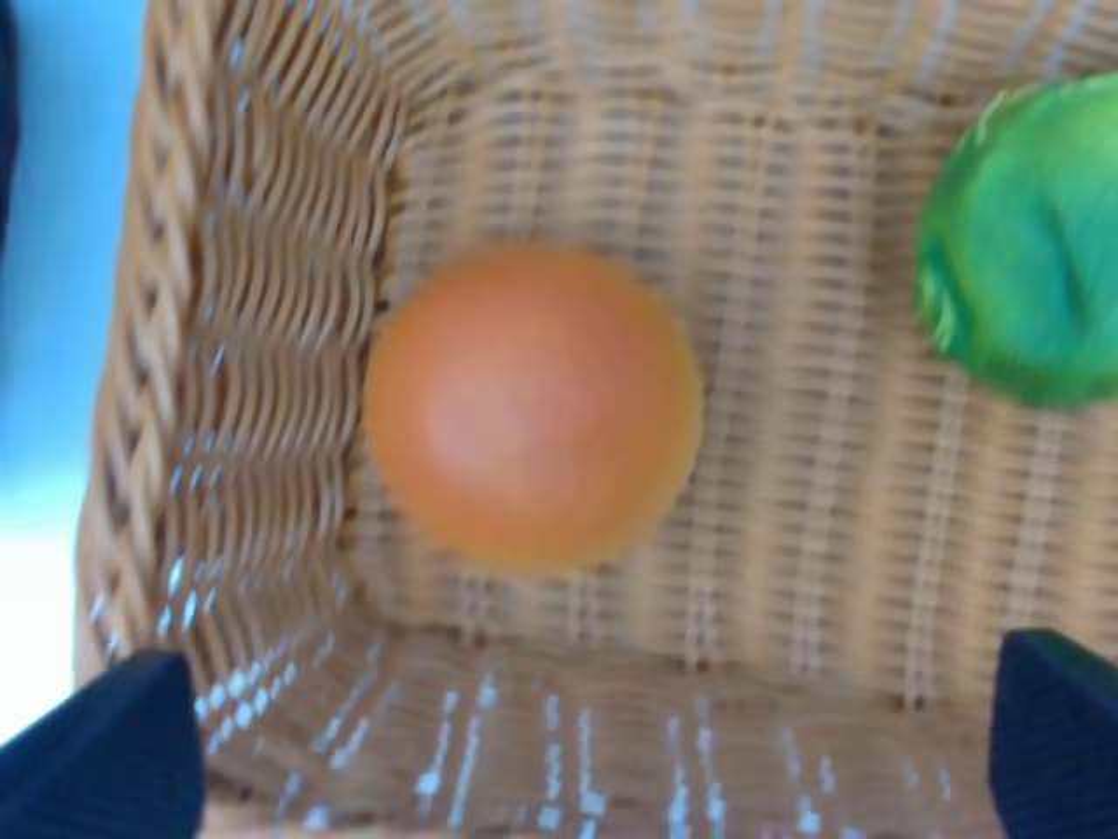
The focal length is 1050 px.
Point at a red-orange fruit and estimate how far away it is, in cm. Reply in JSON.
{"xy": [533, 406], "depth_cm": 18.3}
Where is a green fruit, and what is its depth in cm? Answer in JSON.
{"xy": [1028, 245], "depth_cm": 18.6}
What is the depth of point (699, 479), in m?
0.234
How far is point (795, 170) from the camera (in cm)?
23.4
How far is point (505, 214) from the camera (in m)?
0.235
